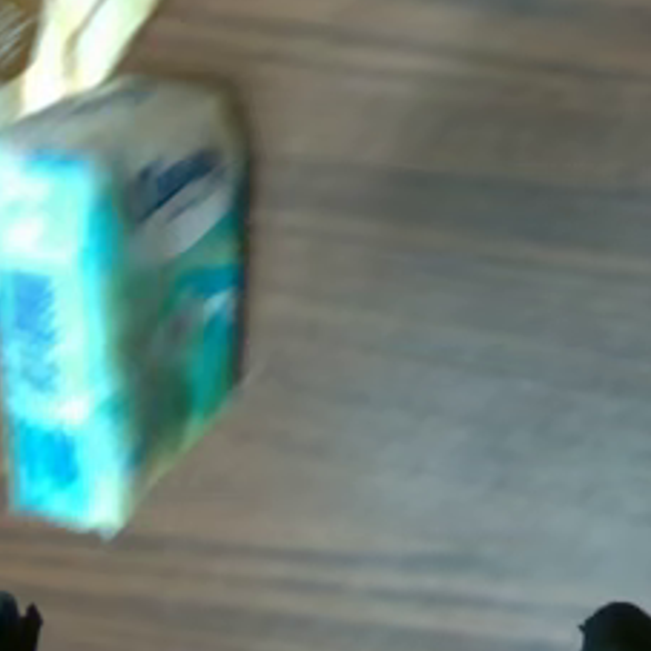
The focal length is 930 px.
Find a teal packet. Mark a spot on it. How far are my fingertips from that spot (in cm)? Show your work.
Where the fingertips would meet: pixel (331, 646), depth ≈ 9.5 cm
Teal packet: pixel (121, 164), depth ≈ 14.7 cm
Forward = object depth - fingertip depth = 14.7 - 9.5 = 5.2 cm
Right of the fingertips ≈ -3.3 cm
Down from the fingertips ≈ -5.7 cm
Total distance = √(forward² + right² + down²) = √(5.2² + (-3.3)² + (-5.7)²) = 8.4 cm
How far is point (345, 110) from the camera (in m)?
0.178
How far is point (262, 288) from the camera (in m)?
0.201
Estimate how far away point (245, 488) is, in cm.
22.7
